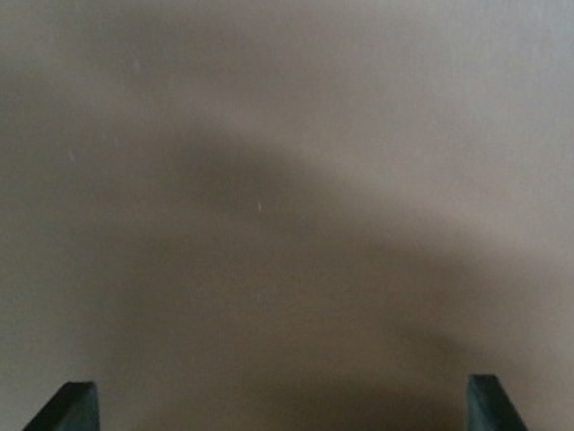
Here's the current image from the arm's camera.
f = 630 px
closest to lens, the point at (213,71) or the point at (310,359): point at (213,71)
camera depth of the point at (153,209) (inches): 11.2
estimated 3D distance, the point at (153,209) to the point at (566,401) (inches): 8.3
